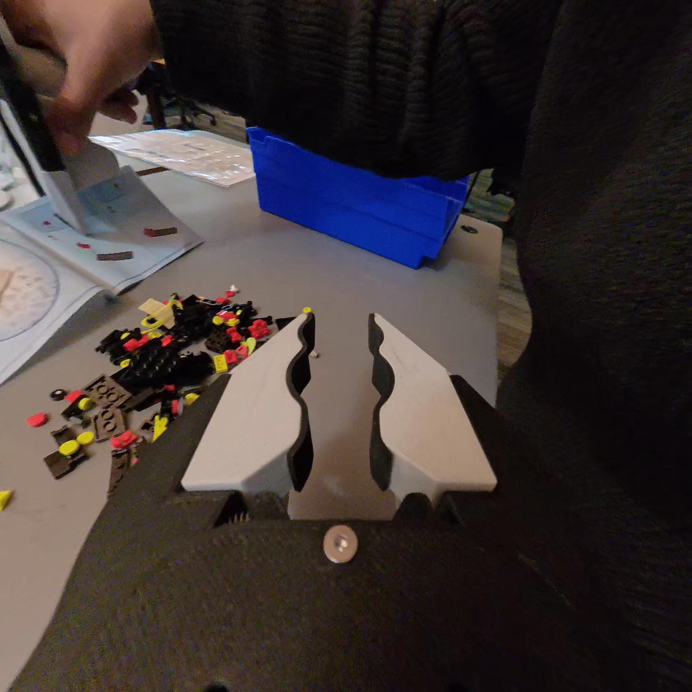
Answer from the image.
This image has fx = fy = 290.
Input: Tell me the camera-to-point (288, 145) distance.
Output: 365mm
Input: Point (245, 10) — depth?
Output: 194mm
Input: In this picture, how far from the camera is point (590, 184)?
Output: 135mm
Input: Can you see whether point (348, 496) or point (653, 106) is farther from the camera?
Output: point (348, 496)
